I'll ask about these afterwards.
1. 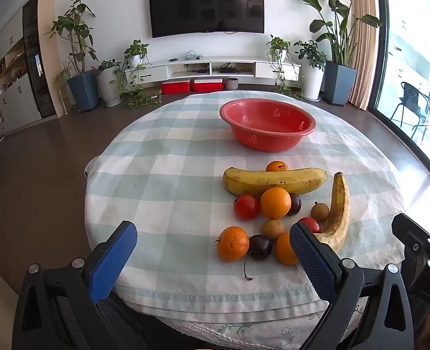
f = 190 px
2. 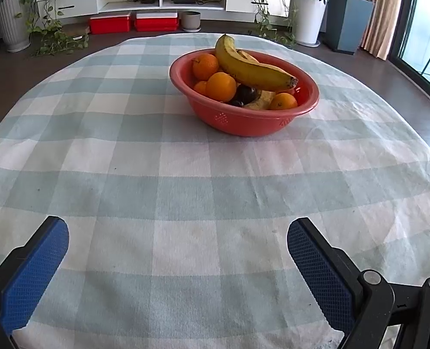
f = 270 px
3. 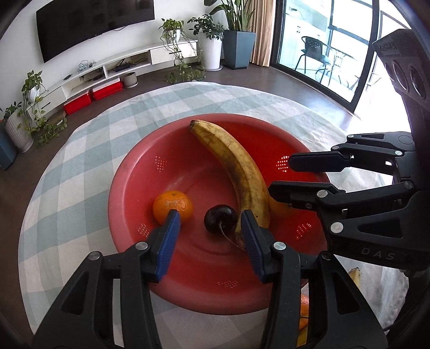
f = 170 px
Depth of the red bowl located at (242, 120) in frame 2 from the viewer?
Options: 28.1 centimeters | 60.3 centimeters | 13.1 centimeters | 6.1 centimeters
28.1 centimeters
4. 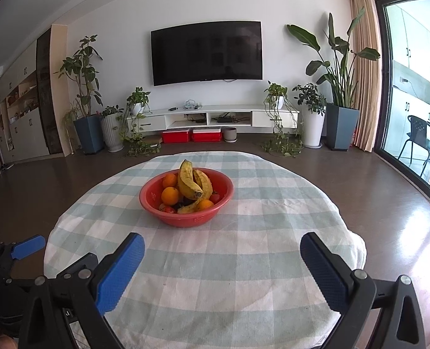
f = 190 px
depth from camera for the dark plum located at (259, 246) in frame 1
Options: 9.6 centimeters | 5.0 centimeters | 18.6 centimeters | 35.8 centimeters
18.6 centimeters
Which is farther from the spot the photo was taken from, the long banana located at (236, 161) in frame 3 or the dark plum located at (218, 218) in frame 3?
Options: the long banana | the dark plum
the long banana
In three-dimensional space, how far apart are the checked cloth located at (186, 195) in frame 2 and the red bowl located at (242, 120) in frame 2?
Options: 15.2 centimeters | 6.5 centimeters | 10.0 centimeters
10.0 centimeters
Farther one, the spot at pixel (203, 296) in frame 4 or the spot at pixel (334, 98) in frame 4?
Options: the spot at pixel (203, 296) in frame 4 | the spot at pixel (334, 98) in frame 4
the spot at pixel (334, 98) in frame 4
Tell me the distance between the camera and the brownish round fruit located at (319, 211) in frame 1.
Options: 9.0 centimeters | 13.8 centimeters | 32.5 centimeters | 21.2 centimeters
21.2 centimeters
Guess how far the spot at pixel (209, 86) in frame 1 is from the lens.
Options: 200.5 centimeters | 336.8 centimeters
200.5 centimeters
